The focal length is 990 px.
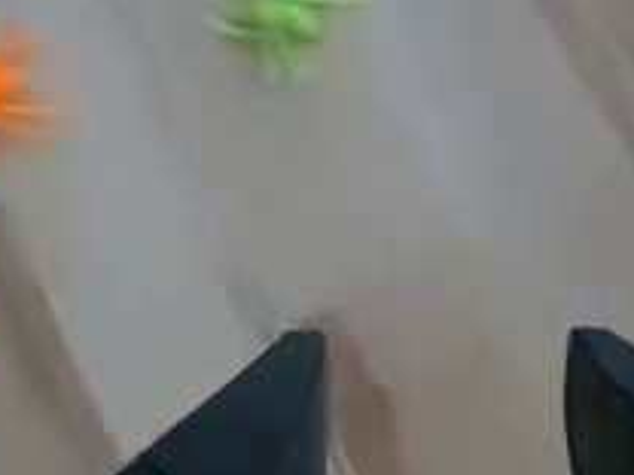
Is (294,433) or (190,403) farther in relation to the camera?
(190,403)

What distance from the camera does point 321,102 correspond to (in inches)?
8.42

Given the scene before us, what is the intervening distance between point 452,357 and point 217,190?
0.06 metres

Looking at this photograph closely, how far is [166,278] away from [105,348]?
0.066 ft

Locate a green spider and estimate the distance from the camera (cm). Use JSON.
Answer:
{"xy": [275, 1], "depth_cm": 21.6}

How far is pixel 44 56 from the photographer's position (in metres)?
0.23

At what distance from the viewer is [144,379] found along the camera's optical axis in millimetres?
216

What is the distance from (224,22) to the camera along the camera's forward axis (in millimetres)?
219

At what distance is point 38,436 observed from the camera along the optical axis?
0.719ft

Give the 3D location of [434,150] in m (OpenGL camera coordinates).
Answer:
(0.025, 0.018, -0.209)

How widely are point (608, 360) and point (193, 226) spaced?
0.439 ft

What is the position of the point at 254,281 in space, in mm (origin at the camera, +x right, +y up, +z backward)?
(-13, -9, -213)

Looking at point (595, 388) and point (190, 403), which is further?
point (190, 403)

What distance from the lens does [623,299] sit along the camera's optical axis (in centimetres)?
20.0

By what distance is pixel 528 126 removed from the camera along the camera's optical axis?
0.21m

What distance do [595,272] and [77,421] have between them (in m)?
0.12

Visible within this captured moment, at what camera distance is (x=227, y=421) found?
0.268ft
